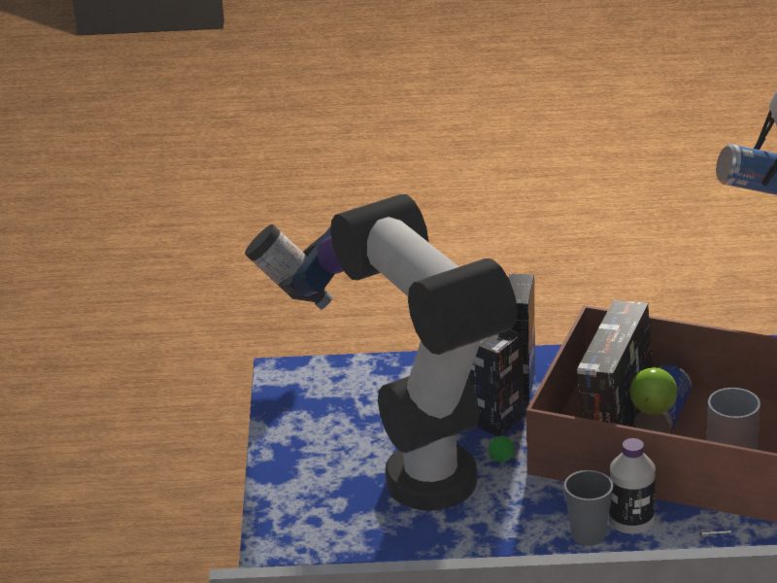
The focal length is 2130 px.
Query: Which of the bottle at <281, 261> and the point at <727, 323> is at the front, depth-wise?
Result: bottle at <281, 261>
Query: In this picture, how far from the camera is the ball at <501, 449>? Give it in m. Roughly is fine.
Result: 3.2
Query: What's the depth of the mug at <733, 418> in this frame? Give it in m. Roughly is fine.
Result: 3.2
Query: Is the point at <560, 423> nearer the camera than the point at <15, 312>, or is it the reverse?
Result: point at <560, 423>
